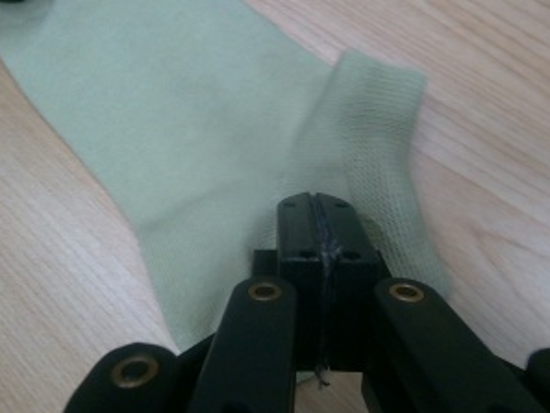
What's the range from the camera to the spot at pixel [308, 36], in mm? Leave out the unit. 134
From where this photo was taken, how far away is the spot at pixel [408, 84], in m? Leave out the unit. 0.121
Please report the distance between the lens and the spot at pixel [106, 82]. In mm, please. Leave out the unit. 135
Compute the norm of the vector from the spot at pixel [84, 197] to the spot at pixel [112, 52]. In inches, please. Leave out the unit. 2.0
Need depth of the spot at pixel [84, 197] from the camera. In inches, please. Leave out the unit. 5.0
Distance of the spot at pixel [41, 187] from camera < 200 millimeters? Yes.
